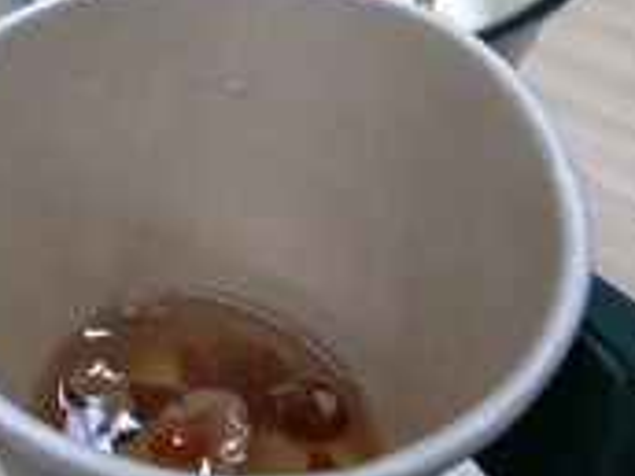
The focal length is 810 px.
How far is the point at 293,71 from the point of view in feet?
0.357

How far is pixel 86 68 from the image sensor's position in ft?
0.321

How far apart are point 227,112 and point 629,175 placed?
287mm

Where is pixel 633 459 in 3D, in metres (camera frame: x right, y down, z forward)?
(0.027, 0.020, 0.078)

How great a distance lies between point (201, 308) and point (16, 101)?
0.197 ft

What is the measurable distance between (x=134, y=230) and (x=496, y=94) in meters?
0.061

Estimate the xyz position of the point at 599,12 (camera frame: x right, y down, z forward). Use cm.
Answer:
(14.0, -11.5, 45.1)

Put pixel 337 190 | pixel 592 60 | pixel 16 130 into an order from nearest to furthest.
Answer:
pixel 16 130, pixel 337 190, pixel 592 60

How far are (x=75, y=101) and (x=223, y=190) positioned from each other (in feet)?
0.106

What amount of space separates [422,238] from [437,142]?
0.51 inches

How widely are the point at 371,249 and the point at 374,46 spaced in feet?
0.101

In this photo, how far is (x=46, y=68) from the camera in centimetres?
9.2

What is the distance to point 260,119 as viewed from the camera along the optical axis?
4.56 inches

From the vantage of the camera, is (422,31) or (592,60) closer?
(422,31)

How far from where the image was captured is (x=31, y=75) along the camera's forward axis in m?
0.091

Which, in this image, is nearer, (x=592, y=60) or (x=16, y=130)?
(x=16, y=130)

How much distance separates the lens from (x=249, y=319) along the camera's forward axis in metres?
0.142

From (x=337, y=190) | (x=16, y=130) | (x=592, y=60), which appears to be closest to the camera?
(x=16, y=130)

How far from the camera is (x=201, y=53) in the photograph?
4.22 inches

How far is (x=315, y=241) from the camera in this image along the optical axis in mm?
128

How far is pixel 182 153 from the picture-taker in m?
0.119

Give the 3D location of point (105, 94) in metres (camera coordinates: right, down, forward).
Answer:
(-0.028, -0.019, 0.103)
